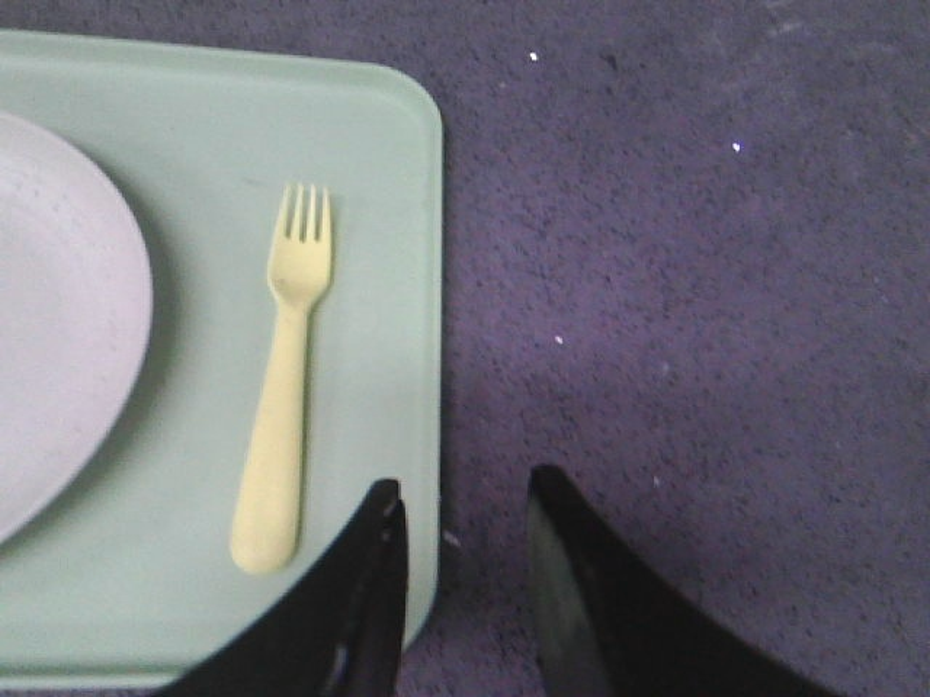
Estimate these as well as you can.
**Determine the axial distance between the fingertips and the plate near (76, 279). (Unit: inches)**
approx. 6.9 inches

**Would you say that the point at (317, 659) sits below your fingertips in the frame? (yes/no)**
yes

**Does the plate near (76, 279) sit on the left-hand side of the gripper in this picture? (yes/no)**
yes

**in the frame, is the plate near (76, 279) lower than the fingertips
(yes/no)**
no

